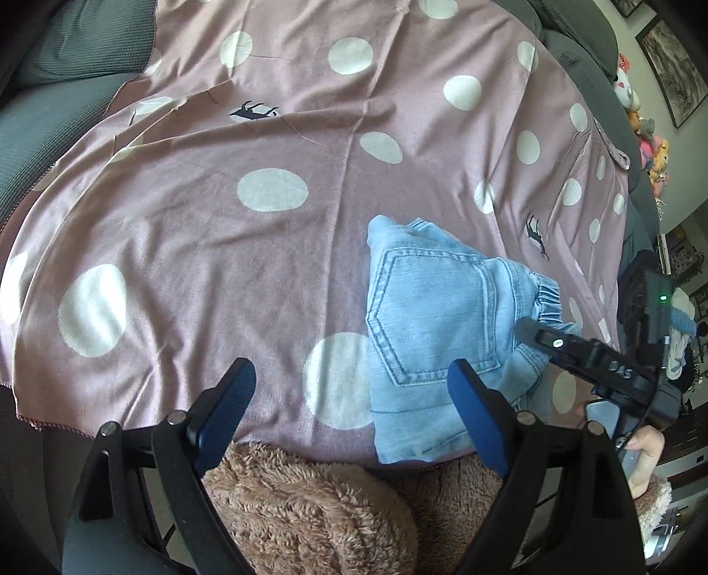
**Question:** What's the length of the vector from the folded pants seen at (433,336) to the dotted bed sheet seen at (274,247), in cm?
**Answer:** 14.1

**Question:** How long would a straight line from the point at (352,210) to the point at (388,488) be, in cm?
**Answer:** 25.0

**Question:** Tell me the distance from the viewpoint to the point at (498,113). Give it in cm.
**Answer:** 35.1

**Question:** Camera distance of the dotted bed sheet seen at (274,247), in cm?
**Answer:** 21.3

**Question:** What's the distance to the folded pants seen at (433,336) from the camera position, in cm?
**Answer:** 17.8

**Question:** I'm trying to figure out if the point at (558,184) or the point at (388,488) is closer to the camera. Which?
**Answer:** point at (388,488)

